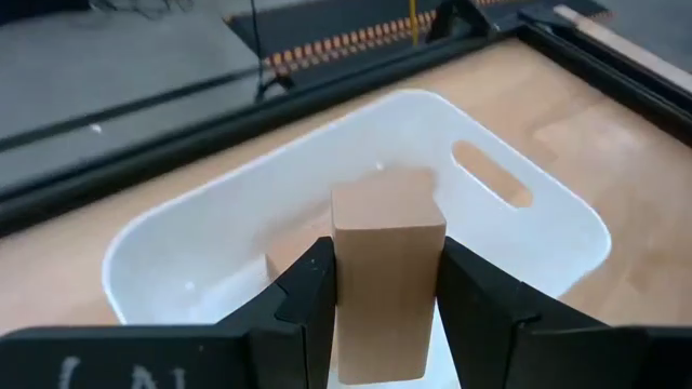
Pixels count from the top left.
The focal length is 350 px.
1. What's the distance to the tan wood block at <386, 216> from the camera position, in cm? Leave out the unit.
9
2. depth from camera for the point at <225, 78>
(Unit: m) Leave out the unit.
1.70
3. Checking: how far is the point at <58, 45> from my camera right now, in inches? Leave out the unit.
65
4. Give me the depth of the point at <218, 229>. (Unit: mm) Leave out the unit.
166
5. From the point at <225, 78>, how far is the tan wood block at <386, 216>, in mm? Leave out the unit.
1811
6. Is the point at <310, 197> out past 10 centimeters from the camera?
yep
